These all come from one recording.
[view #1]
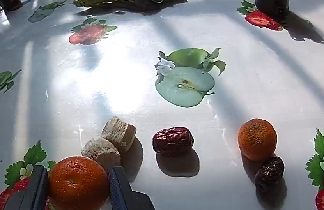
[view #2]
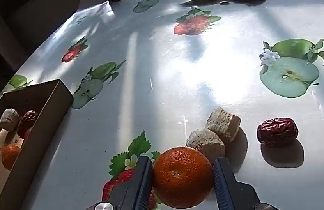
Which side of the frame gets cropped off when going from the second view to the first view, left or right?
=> Left
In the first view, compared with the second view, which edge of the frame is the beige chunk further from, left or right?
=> Right
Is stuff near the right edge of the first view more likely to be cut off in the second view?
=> Yes
